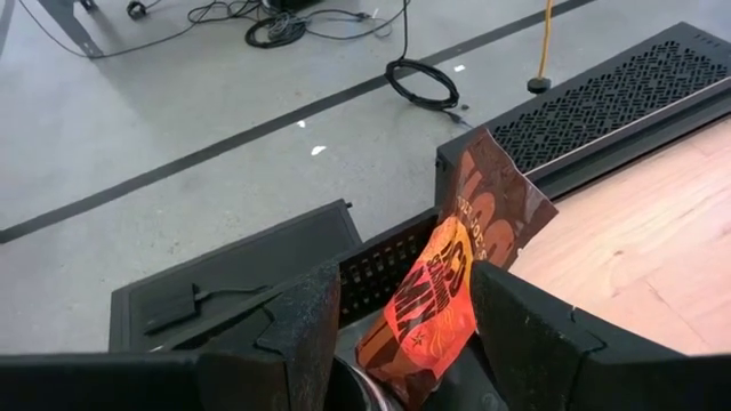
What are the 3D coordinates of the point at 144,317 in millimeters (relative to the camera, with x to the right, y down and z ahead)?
(-367, 178, 600)

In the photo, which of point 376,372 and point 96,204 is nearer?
point 376,372

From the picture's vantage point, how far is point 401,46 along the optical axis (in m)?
1.703

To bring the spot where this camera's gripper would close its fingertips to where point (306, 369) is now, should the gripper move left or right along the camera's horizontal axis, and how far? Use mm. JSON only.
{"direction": "left", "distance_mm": 22}

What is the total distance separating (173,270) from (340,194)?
2.343 ft

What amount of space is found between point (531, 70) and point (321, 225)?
4.233 feet

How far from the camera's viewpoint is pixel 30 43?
2.152 m

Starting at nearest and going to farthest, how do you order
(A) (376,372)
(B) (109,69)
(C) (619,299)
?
(A) (376,372) → (C) (619,299) → (B) (109,69)

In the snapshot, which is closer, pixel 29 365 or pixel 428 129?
pixel 29 365

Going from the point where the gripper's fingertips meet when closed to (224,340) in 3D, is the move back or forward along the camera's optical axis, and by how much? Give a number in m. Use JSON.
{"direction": "back", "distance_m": 0.047}

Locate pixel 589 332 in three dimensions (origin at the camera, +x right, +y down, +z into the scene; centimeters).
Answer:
(3.8, 2.1, 6.4)

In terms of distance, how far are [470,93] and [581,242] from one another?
4.521 feet

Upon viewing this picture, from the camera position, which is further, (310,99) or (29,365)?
(310,99)

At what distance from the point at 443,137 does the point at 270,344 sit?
4.518 ft

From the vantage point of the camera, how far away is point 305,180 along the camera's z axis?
134.9cm

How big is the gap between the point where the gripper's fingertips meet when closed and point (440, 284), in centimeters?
5.3

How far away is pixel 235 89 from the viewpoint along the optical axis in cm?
168.7

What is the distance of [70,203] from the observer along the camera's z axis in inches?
56.77

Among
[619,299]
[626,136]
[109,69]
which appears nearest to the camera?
[619,299]

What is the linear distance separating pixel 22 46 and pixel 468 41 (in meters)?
2.536

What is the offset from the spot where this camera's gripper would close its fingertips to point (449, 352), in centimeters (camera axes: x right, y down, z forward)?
(2.1, 3.5, 3.1)

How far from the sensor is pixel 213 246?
124.2 cm

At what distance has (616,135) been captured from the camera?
249 millimetres

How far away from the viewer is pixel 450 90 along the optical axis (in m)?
1.352

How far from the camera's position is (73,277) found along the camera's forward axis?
1248 mm

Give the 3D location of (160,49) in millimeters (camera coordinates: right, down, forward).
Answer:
(-1111, -853, 1954)

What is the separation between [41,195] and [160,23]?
1.188 metres
